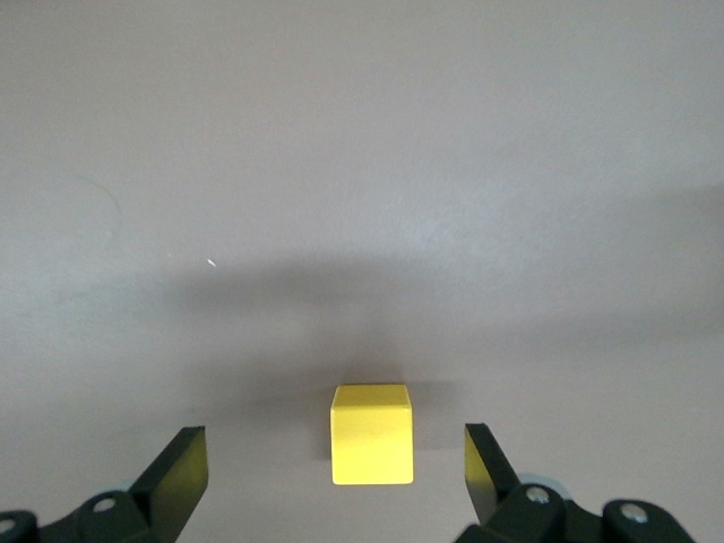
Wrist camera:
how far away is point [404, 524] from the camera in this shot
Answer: 31cm
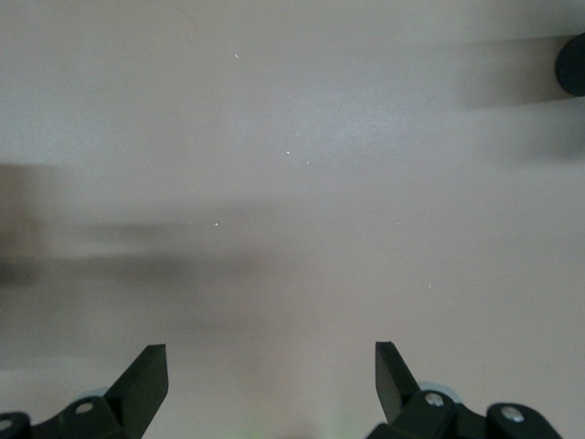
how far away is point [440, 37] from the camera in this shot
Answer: 55cm
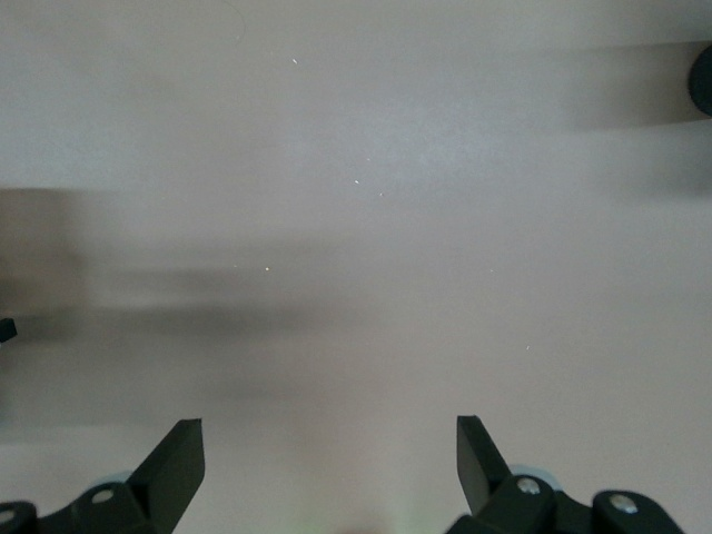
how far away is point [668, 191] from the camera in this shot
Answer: 58cm
